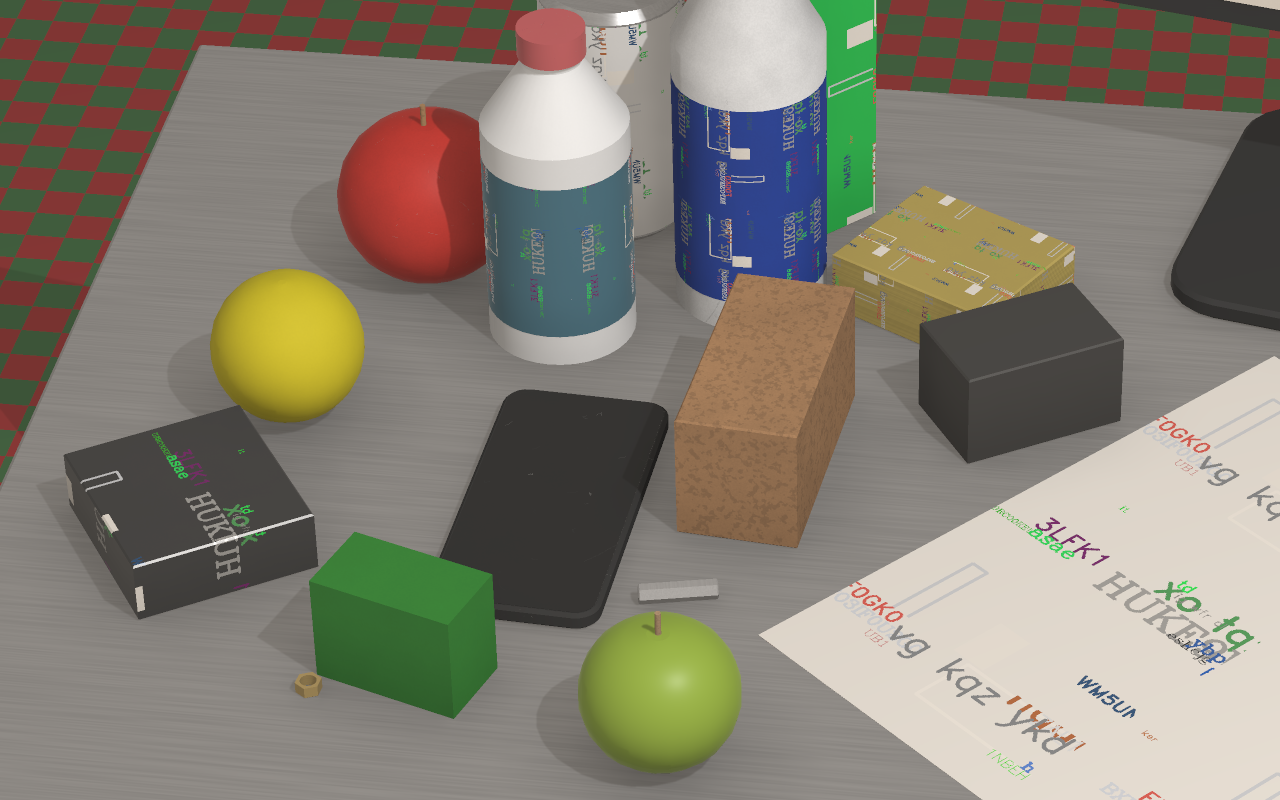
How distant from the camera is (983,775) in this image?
1807mm

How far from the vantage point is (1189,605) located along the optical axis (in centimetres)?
188.9

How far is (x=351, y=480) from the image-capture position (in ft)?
6.474

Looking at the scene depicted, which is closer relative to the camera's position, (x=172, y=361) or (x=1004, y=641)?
(x=1004, y=641)

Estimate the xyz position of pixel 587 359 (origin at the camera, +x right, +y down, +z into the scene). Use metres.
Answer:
(-0.023, -0.018, 2.039)

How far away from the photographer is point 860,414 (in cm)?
200.2

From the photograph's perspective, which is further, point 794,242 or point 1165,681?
point 794,242

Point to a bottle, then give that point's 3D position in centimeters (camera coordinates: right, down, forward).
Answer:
(557, 200), at (-3.5, -8.6, 198.7)

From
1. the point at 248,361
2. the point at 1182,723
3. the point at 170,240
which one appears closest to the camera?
the point at 1182,723

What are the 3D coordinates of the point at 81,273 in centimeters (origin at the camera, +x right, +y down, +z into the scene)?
(-45.6, -10.3, 377.0)

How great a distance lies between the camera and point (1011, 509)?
1945mm

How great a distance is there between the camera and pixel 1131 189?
7.018 ft

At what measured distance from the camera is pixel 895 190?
2144 millimetres

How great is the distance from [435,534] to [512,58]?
211.1cm

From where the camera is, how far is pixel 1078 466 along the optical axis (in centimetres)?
196.8

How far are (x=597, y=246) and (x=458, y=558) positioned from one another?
17.1 centimetres

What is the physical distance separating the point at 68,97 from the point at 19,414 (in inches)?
18.25

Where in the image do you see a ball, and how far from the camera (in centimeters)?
[287,345], 196.4 centimeters

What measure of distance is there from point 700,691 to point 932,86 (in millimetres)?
2233
